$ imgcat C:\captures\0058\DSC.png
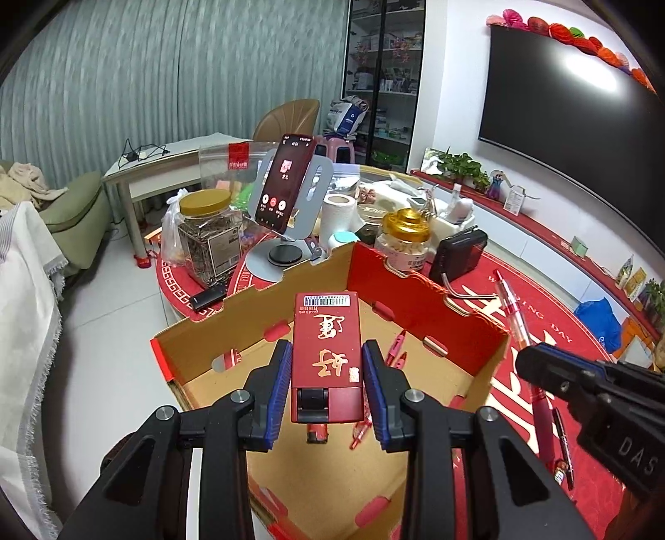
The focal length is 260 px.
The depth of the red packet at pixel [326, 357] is 116 mm.
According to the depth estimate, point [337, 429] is 229 mm from the camera.
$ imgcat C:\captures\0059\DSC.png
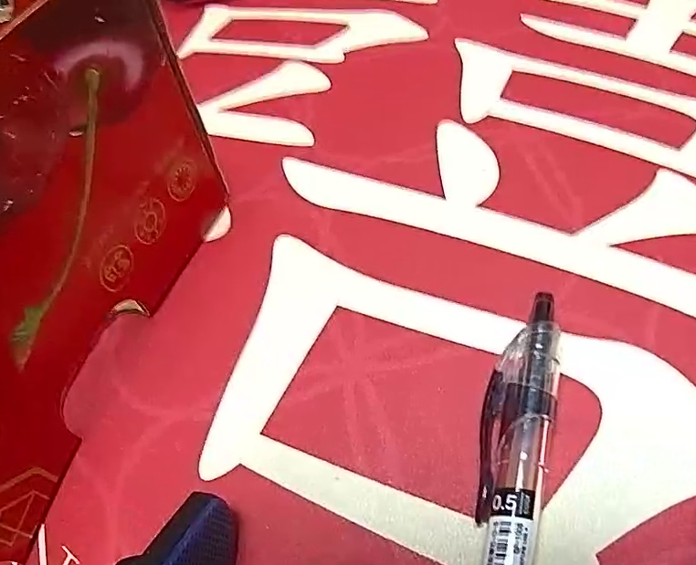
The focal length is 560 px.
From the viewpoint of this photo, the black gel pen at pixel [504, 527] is 95 mm away.
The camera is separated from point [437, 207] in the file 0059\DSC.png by 157 mm.
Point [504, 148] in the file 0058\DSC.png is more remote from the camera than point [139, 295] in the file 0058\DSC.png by 352 mm.
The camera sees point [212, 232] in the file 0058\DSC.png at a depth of 437 mm.
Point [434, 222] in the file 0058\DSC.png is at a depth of 445 mm.
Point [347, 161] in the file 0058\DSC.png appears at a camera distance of 2215 mm.
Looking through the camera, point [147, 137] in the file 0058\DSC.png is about 1341 mm away.
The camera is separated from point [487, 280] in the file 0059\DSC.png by 139 mm.
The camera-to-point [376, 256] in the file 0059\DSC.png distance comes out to 151 mm.
